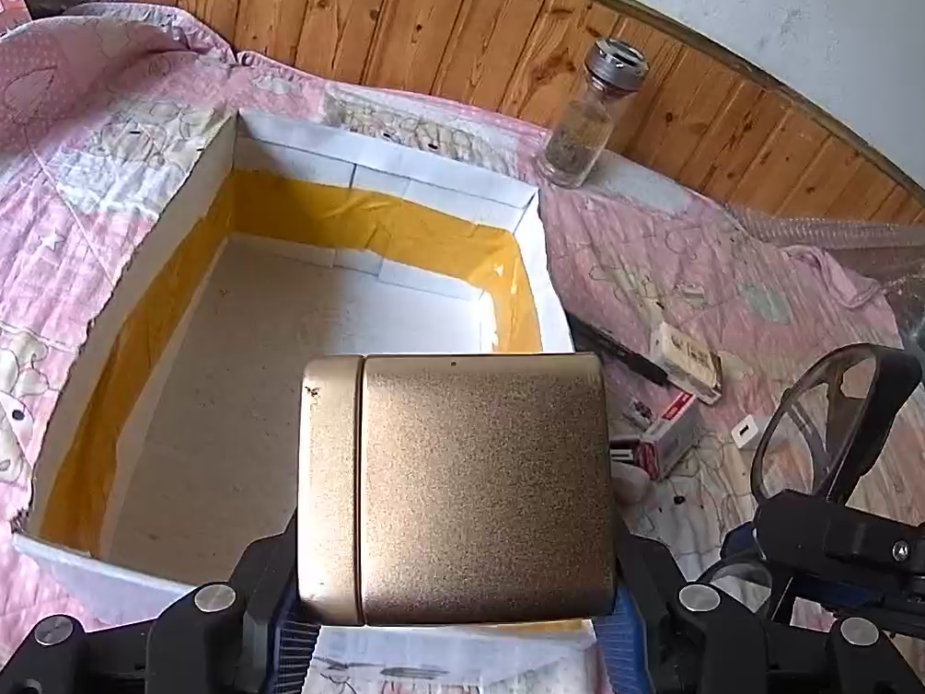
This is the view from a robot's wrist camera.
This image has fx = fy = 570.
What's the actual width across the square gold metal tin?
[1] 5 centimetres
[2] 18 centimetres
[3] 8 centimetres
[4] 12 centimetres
[1] 5 centimetres
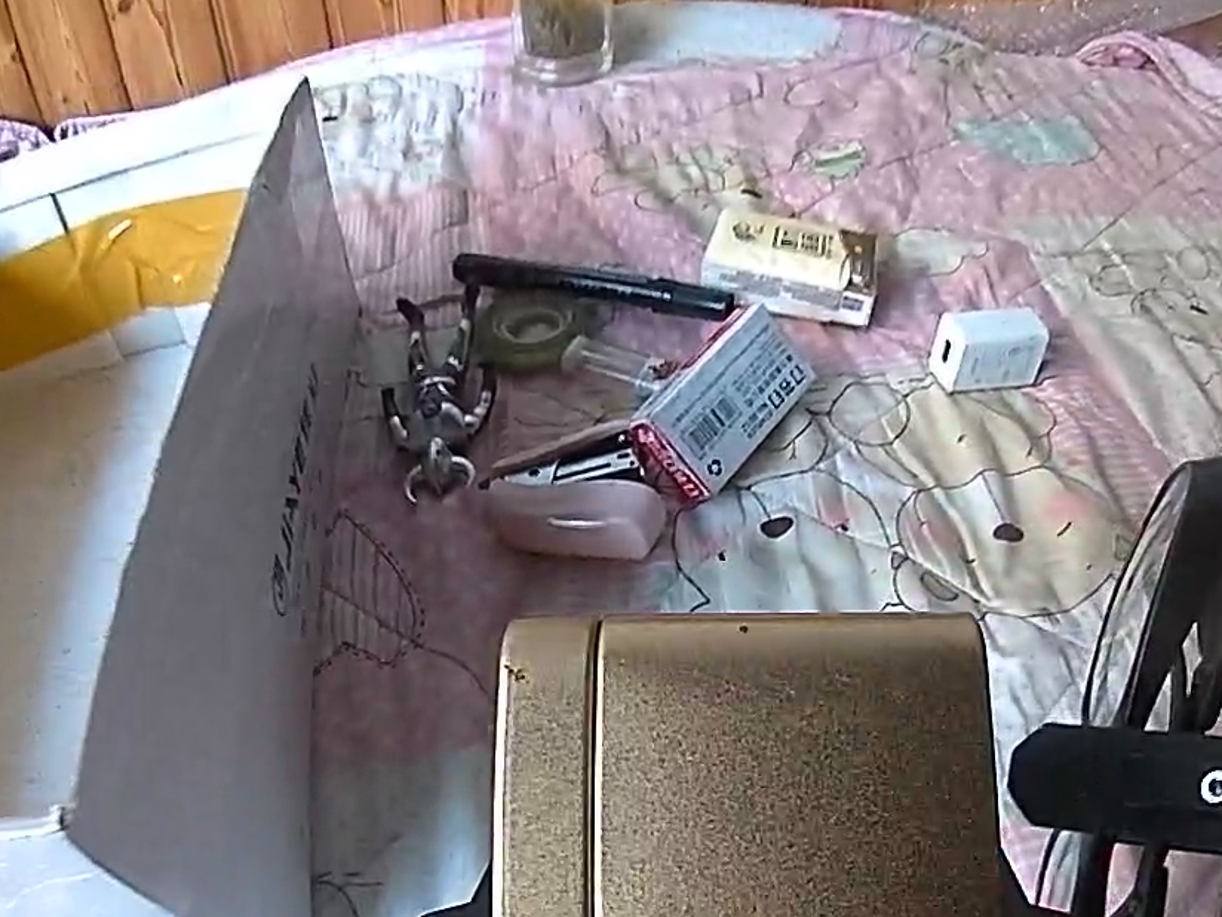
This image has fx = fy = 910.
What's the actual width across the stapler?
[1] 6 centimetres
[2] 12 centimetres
[1] 6 centimetres
